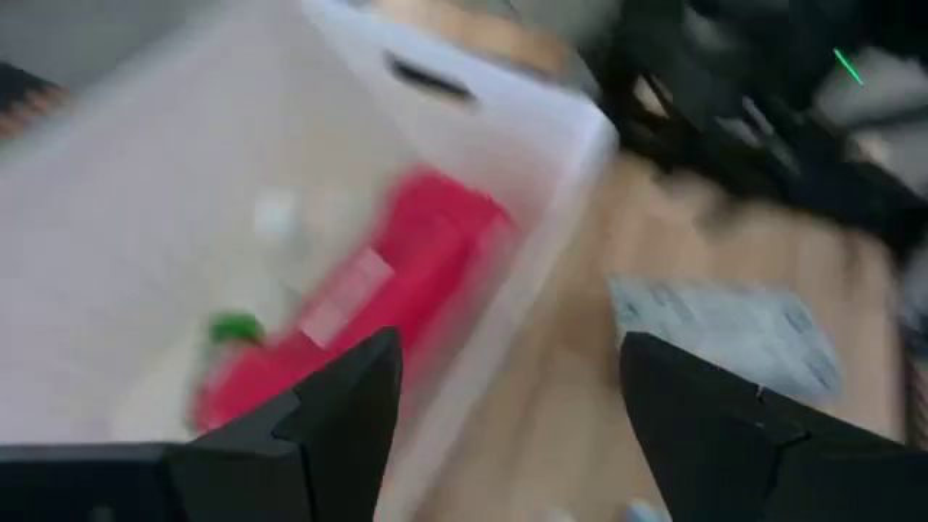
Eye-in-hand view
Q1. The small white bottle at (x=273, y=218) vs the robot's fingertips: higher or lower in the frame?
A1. higher

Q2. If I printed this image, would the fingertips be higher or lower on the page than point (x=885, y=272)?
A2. lower

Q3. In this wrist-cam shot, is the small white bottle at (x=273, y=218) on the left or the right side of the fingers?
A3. left

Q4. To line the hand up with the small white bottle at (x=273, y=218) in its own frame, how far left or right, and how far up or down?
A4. 19.5 centimetres to the left, then 5.3 centimetres down

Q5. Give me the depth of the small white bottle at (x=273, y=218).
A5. 44.1 centimetres

